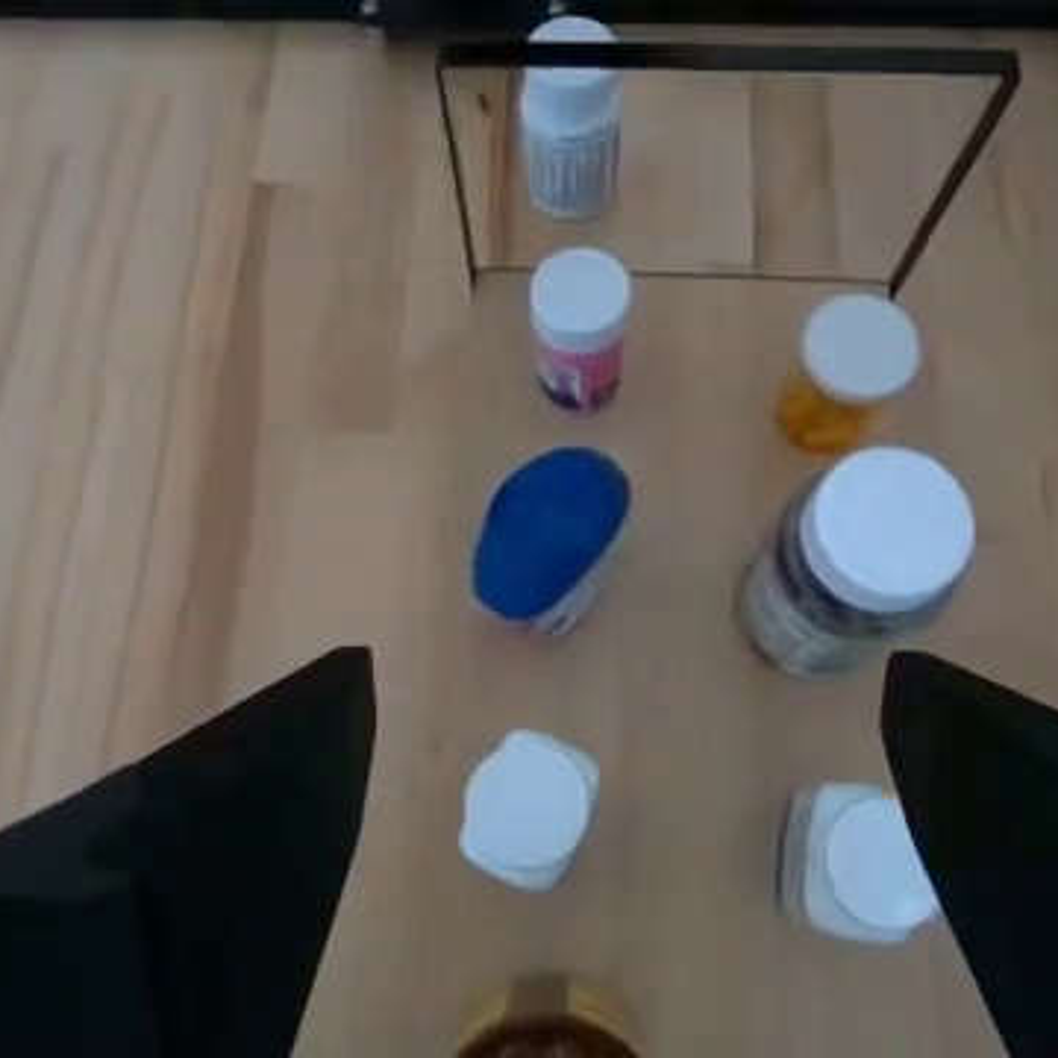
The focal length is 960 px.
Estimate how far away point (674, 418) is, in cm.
43.9
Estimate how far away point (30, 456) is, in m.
0.486
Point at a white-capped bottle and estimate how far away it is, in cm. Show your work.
Pixel: (530, 797)
Endpoints: (468, 783), (584, 833)
Size in pixels = √((584 − 468)² + (833 − 783)²) = 126 px
True size ≈ 4.0 cm
Distance = focal length × true size / size in pixels = 960 × 4.0 / 126 = 30.5 cm
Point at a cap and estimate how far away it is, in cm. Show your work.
Pixel: (856, 336)
Endpoints: (803, 348), (918, 348)
Size in pixels = 918 − 803 = 115 px
True size ≈ 4.4 cm
Distance = focal length × true size / size in pixels = 960 × 4.4 / 115 = 36.7 cm
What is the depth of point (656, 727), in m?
0.395
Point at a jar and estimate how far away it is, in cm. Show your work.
Pixel: (856, 571)
Endpoints: (802, 495), (908, 628)
Size in pixels = √((908 − 802)² + (628 − 495)²) = 170 px
True size ≈ 5.5 cm
Distance = focal length × true size / size in pixels = 960 × 5.5 / 170 = 31.1 cm
